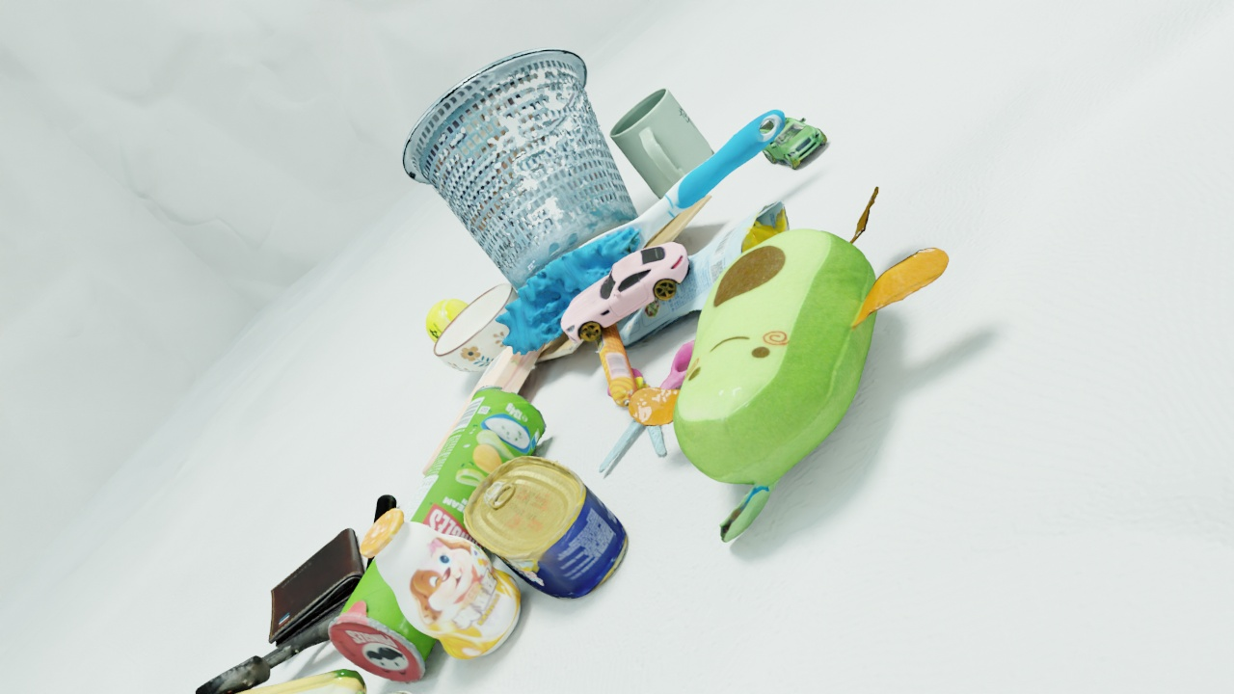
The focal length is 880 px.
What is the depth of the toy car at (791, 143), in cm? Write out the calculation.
Edge pixels: (804, 120), (772, 164)
Actual span across the line of sight ≈ 5.3 cm
Span in pixels = √((804 − 772)² + (164 − 120)²) = 54 px
Depth = focal length × actual span / span in pixels = 880 × 5.3 / 54 = 86.4 cm
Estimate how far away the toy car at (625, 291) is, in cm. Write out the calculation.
Edge pixels: (560, 326), (688, 254)
Actual span across the line of sight ≈ 12.0 cm
Span in pixels = √((688 − 560)² + (326 − 254)²) = 147 px
Depth = focal length × actual span / span in pixels = 880 × 12.0 / 147 = 71.8 cm
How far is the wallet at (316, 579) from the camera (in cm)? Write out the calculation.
Edge pixels: (268, 637), (363, 558)
Actual span across the line of sight ≈ 11.4 cm
Span in pixels = √((363 − 268)² + (637 − 558)²) = 124 px
Depth = focal length × actual span / span in pixels = 880 × 11.4 / 124 = 80.9 cm
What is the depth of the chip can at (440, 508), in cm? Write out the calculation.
Edge pixels: (506, 391), (367, 671)
Actual span across the line of sight ≈ 23.9 cm
Span in pixels = √((506 − 367)² + (671 − 391)²) = 313 px
Depth = focal length × actual span / span in pixels = 880 × 23.9 / 313 = 67.2 cm
